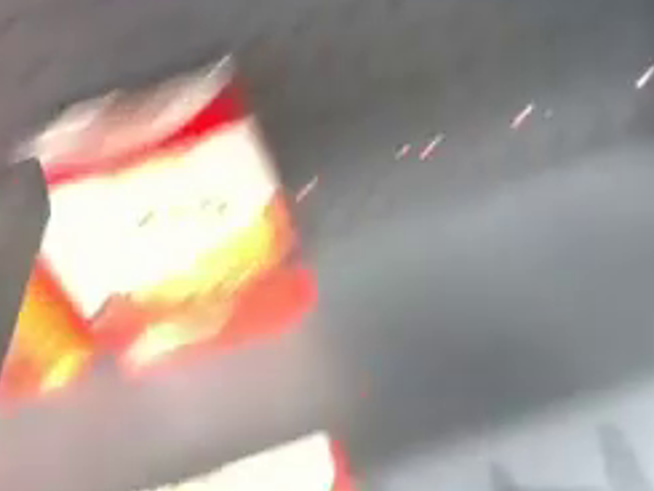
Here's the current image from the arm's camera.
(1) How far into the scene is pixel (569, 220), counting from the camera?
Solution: 49.2 centimetres or so.
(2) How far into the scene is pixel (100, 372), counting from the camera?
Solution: 47.3 centimetres or so.
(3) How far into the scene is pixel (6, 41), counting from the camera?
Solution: 37.5 centimetres or so.
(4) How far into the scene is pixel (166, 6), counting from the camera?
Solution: 38.5 centimetres or so.
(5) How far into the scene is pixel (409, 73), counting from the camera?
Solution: 44.7 centimetres or so.
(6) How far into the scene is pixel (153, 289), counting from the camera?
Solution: 42.6 centimetres or so.
